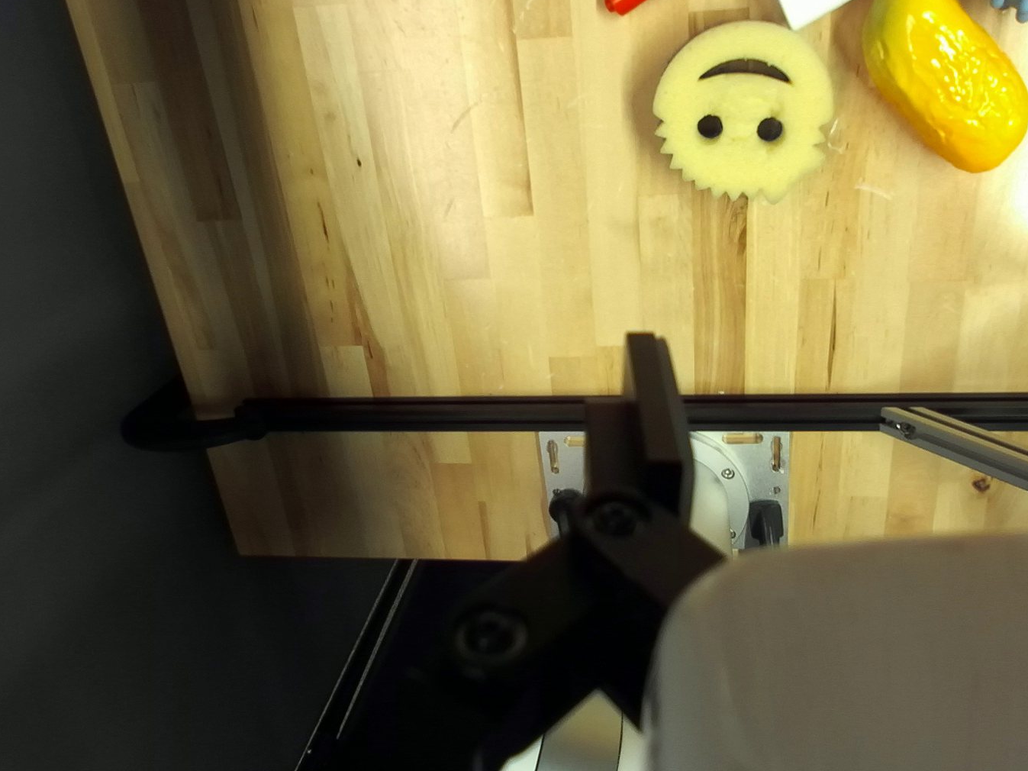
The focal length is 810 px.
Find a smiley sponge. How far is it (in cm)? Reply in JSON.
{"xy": [743, 94], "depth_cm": 46.6}
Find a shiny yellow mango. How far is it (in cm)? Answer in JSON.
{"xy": [947, 79], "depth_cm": 43.7}
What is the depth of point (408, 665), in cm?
101.3
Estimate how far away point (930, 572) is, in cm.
7.5
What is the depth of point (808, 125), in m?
0.47
